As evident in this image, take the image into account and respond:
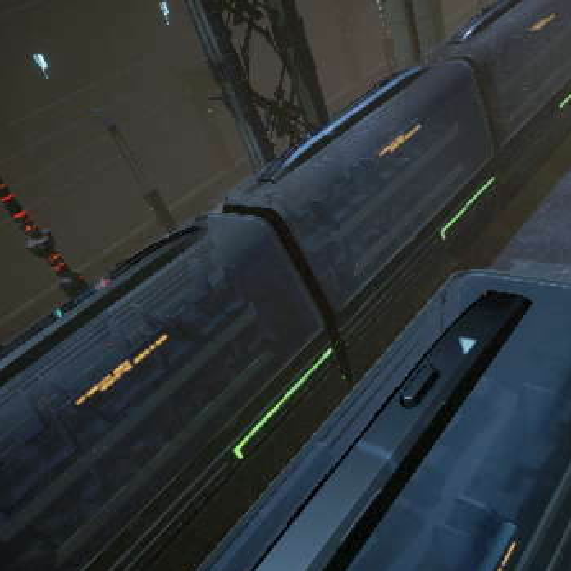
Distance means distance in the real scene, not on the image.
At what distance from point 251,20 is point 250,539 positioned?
45.5 feet

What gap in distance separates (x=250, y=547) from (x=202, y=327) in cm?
603

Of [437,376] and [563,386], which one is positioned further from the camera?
[563,386]

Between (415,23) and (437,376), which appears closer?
(437,376)

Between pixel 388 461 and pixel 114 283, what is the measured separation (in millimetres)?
6793

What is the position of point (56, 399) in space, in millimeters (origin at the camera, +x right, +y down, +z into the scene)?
(-4250, 2257, 10498)

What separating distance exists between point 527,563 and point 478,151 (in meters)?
13.8

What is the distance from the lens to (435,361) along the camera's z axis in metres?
4.93

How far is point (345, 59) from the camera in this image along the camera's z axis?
36881 millimetres

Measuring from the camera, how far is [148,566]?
9.32 m

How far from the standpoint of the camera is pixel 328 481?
4.20 m

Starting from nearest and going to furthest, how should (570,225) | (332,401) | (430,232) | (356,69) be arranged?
1. (332,401)
2. (430,232)
3. (570,225)
4. (356,69)

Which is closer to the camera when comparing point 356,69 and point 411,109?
point 411,109

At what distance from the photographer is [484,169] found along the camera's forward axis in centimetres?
1573

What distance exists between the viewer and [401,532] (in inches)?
221

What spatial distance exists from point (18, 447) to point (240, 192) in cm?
1554

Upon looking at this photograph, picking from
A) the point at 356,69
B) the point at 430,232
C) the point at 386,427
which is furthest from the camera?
the point at 356,69

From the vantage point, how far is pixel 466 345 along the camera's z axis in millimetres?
4967

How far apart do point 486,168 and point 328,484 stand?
45.6 ft

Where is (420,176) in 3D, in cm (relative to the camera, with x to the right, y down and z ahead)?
(422, -321, 1639)

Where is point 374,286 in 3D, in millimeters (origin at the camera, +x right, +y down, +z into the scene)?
(2240, 80, 12841)

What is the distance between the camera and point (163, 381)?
1000cm

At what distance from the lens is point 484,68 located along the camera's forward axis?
650 inches
